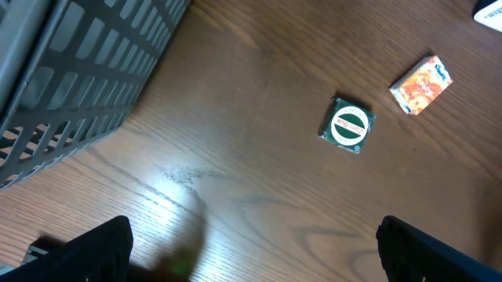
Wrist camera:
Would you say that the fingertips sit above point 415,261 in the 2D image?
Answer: Yep
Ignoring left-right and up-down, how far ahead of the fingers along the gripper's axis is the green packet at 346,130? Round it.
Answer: Roughly 26 cm
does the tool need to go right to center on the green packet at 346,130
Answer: Yep
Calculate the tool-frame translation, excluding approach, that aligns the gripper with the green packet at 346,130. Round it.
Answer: Right: 13 cm, down: 7 cm
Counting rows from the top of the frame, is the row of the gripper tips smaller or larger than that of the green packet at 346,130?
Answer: Larger
